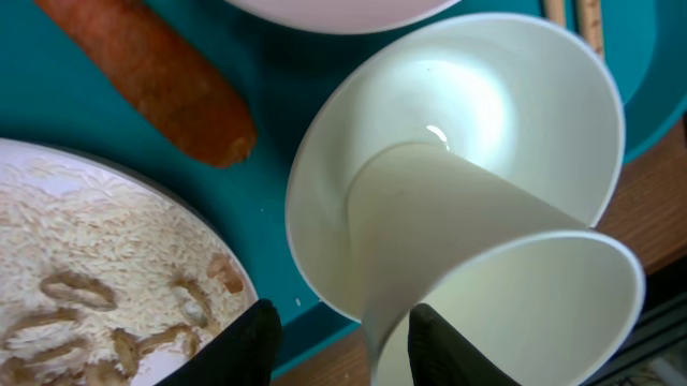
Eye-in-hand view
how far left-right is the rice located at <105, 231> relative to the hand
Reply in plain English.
The sideways correction needed to align the end effector with the rice located at <105, 231> is 9.6 cm to the left.
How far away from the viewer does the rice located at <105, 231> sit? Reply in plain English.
From the lens, the rice located at <105, 231> is about 14.0 cm away.
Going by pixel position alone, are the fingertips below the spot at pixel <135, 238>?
Yes.
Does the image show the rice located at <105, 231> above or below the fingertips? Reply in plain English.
In the image, the rice located at <105, 231> is above the fingertips.
